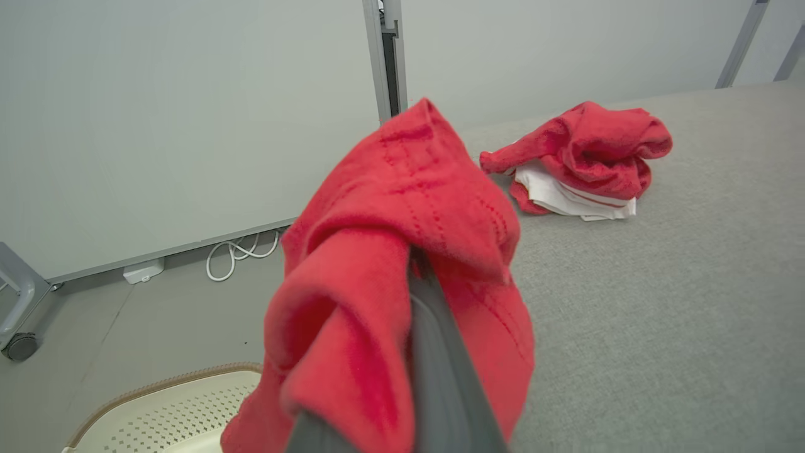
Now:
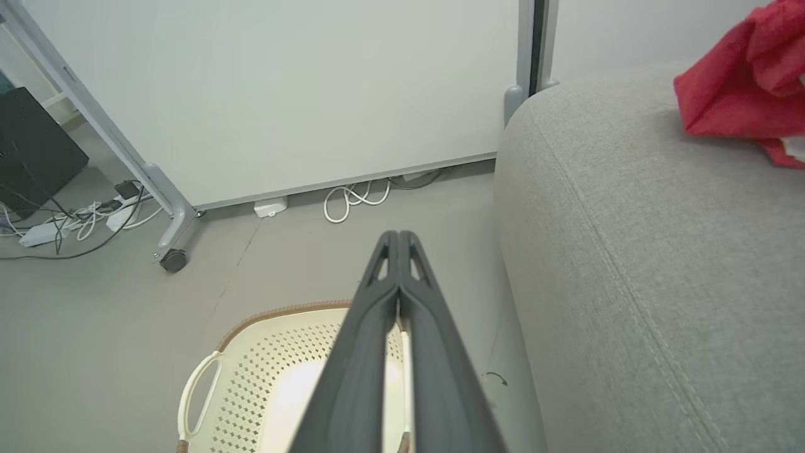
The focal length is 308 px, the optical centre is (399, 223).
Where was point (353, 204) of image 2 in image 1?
[239, 259]
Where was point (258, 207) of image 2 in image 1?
[128, 273]
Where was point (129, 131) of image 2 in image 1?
out of view
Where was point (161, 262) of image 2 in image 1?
[4, 350]
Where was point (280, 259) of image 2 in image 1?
[155, 329]
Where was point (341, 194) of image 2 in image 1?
[226, 249]
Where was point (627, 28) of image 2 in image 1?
[464, 95]
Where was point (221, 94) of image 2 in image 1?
[74, 156]
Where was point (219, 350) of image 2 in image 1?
[70, 445]
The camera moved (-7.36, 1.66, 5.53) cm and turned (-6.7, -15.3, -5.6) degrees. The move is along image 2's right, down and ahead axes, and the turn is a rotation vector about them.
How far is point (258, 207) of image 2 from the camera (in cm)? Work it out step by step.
Match in image 1: (128, 273)
Lens distortion: too large to triangulate
Estimated depth ≈ 91.8 cm
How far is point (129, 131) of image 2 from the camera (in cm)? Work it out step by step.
Match in image 1: out of view, so can't triangulate
Estimated depth ≈ 74.2 cm
